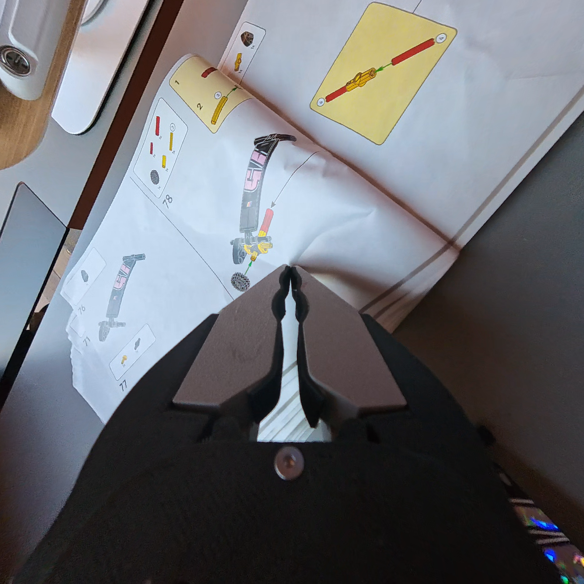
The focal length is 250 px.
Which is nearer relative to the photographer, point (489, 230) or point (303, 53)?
point (489, 230)

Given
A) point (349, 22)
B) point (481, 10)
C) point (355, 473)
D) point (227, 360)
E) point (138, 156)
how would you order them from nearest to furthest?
point (355, 473)
point (227, 360)
point (481, 10)
point (349, 22)
point (138, 156)

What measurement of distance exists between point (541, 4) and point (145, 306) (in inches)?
10.77

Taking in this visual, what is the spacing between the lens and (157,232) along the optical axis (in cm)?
17.7

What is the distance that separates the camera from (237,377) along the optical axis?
0.235 feet

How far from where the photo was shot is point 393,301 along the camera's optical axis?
12.6 cm

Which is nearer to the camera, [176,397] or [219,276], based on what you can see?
[176,397]

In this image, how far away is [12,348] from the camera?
267mm

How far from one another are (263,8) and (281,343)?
0.21 meters

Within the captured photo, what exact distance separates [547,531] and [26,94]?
328mm

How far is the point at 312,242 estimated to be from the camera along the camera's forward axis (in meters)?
0.14

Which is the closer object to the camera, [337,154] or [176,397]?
[176,397]

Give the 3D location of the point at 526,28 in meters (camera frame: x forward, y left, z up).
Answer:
(0.110, -0.106, 0.119)

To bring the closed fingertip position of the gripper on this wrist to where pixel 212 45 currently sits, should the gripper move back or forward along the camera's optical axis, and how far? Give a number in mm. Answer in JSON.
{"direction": "forward", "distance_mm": 19}

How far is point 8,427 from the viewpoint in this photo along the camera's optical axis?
27.1 centimetres

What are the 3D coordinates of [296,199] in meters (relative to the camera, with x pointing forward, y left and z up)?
(0.133, -0.002, 0.050)

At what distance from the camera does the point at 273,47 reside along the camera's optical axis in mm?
152

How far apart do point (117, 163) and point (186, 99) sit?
0.327ft

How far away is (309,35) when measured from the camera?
0.14 meters

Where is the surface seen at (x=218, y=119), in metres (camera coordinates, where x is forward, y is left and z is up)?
(0.145, 0.043, 0.102)

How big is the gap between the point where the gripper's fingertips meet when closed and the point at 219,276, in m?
0.05

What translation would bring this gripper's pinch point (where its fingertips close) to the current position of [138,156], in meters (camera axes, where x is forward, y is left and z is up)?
(0.024, 0.110, 0.082)

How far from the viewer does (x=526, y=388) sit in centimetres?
11.6

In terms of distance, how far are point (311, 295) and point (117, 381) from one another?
20.0cm

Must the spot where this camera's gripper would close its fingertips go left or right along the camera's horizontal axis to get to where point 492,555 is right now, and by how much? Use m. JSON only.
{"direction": "right", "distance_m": 0.032}

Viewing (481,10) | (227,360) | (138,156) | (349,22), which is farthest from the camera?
(138,156)

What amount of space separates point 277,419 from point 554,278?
15.5 cm
